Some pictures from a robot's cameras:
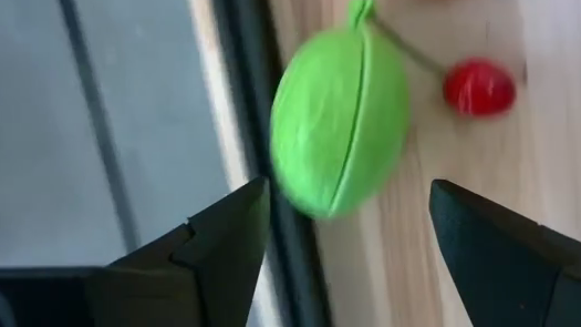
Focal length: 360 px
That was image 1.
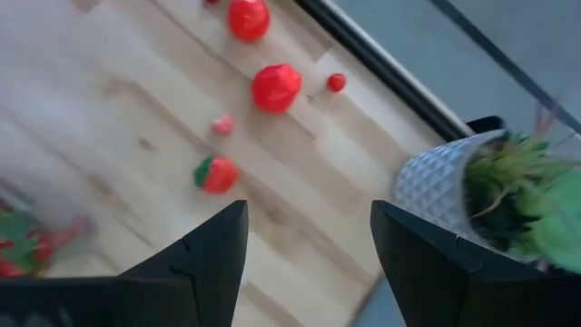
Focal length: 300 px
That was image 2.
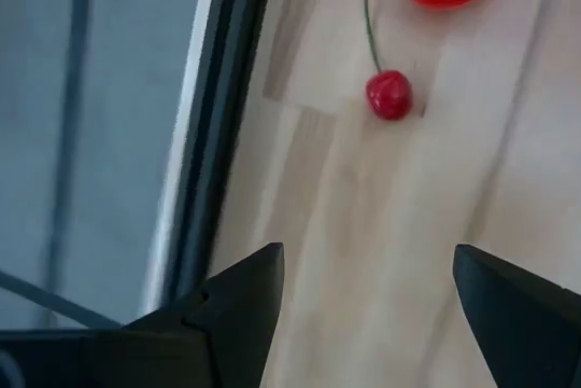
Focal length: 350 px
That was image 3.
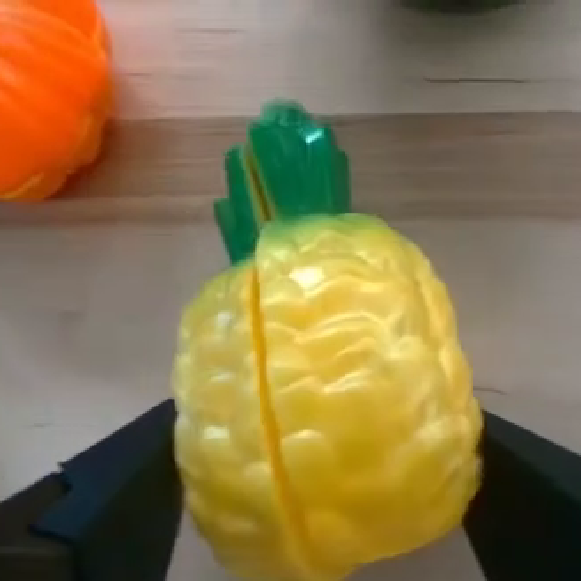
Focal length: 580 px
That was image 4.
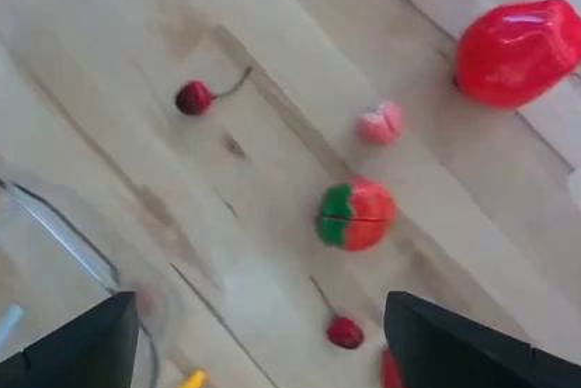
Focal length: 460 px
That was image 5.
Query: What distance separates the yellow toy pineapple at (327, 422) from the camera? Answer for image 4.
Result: 0.078 m.
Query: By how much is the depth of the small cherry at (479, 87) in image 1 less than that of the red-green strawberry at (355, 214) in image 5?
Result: 0.132 m.
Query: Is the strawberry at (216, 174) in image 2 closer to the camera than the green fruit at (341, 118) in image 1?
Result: No.
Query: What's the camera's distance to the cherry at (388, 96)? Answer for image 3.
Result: 0.160 m.
